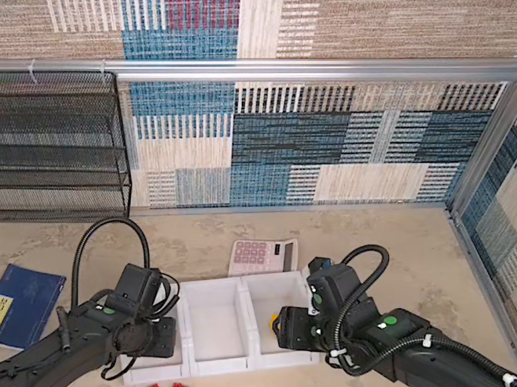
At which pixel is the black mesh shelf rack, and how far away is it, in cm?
(29, 147), 112.0 cm
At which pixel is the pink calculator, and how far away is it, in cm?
(248, 255), 112.0 cm
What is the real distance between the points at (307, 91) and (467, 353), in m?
0.66
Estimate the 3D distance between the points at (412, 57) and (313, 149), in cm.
26.8
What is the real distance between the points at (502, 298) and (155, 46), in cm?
90.1
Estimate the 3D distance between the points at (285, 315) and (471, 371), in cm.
30.4
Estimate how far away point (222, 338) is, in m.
1.00
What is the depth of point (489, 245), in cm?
115.0
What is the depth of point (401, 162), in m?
1.17
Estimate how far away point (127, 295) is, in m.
0.72
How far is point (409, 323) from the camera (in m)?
0.62
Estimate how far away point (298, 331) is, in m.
0.78
